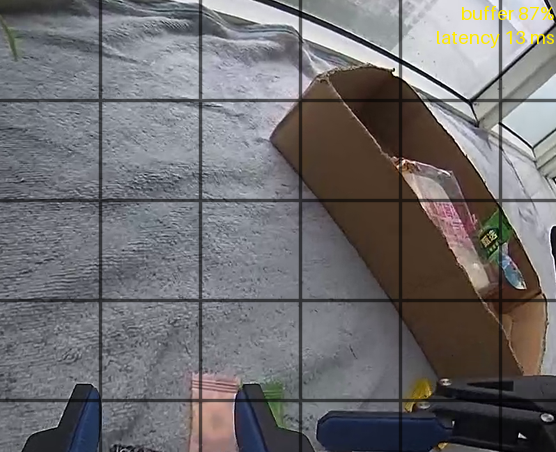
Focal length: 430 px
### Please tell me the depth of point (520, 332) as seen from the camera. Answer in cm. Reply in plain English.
The distance between the lens and point (520, 332) is 33.7 cm.

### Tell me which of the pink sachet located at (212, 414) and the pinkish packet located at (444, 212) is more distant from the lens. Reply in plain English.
Of the pink sachet located at (212, 414) and the pinkish packet located at (444, 212), the camera is farther from the pinkish packet.

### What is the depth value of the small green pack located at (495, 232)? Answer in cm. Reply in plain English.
The camera sees the small green pack located at (495, 232) at a depth of 33.6 cm.

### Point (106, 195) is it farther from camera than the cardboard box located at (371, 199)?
No.

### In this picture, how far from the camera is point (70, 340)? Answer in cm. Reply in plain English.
Point (70, 340) lies at roughly 14.6 cm from the camera.

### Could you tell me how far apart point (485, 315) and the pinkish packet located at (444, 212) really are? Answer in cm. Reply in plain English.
The Euclidean distance from point (485, 315) to the pinkish packet located at (444, 212) measures 10.0 cm.

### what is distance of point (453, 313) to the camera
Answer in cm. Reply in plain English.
From the look of it, point (453, 313) is 25.8 cm from the camera.

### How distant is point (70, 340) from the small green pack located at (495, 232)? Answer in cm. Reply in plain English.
The Euclidean distance from the small green pack located at (495, 232) to point (70, 340) measures 33.2 cm.

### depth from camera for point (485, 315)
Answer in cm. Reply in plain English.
The depth of point (485, 315) is 24.3 cm.

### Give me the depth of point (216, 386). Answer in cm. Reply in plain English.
The estimated depth of point (216, 386) from the camera is 17.1 cm.

